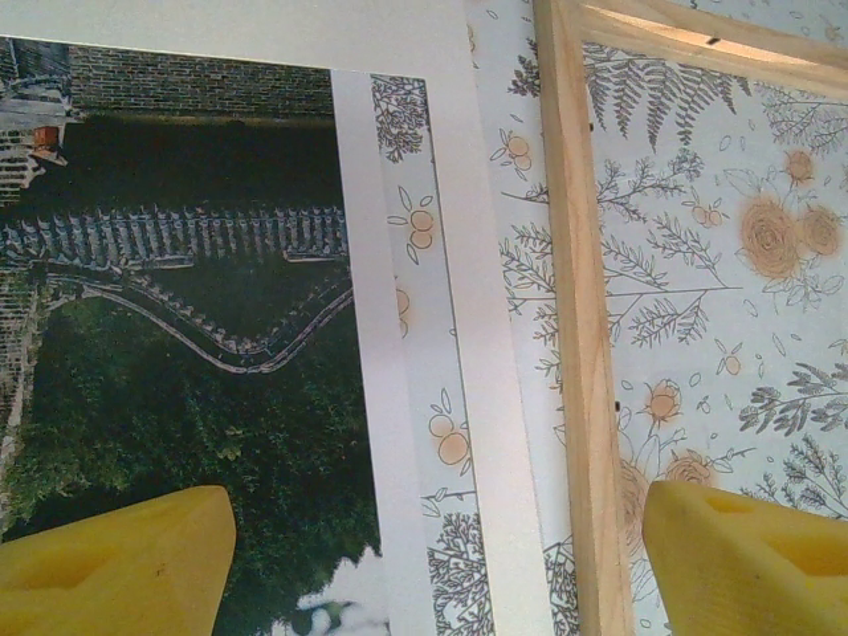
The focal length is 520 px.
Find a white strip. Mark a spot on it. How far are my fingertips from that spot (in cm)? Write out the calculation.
Where the fingertips would meet: pixel (438, 507), depth ≈ 9.4 cm
White strip: pixel (375, 298), depth ≈ 19.8 cm
Forward = object depth - fingertip depth = 19.8 - 9.4 = 10.4 cm
Right of the fingertips ≈ -2.2 cm
Down from the fingertips ≈ -4.2 cm
Total distance = sqrt(forward^2 + right^2 + down^2) = sqrt(10.4^2 + (-2.2)^2 + (-4.2)^2) = 11.4 cm
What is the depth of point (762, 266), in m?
0.27
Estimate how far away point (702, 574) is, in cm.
7.5
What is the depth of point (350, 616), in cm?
17.5
